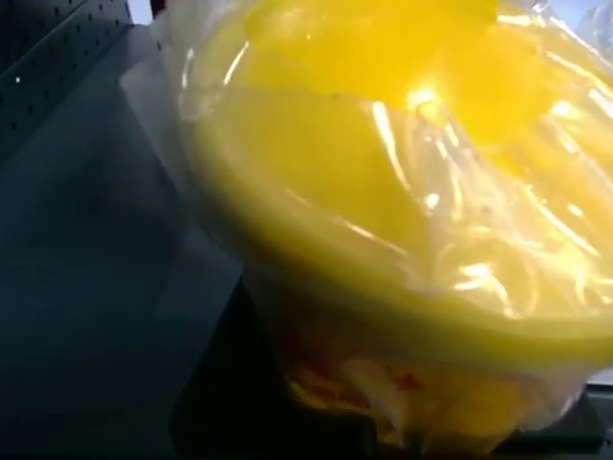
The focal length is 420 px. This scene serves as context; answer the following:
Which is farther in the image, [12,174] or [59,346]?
[12,174]

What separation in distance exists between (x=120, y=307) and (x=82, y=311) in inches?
0.80

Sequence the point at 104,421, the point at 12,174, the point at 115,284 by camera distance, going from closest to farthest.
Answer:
the point at 104,421, the point at 115,284, the point at 12,174

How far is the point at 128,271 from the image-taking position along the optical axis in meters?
0.260

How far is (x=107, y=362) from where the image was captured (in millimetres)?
226

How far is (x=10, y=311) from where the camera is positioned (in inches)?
9.46

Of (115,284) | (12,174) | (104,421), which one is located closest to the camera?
(104,421)

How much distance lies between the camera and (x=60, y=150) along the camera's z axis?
1.093ft

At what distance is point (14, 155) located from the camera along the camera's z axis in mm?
328

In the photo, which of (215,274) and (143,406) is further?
(215,274)

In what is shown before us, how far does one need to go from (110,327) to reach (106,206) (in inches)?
3.72

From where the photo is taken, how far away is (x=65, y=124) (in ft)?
1.164

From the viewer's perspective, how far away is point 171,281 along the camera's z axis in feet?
0.847

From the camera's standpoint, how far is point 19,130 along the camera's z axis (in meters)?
0.347

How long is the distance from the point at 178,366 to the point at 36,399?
6.7 centimetres

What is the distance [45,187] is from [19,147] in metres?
0.063

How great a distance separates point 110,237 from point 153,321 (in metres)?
0.070

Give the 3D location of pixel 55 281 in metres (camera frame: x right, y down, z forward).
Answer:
(-0.147, 0.031, 0.253)

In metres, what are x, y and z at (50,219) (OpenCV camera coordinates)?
(-0.168, -0.007, 0.285)

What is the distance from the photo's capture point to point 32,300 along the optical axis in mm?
245

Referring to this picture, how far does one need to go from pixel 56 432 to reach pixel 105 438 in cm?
2.3

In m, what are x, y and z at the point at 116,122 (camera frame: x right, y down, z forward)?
(-0.158, -0.090, 0.361)

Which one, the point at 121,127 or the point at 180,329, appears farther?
the point at 121,127
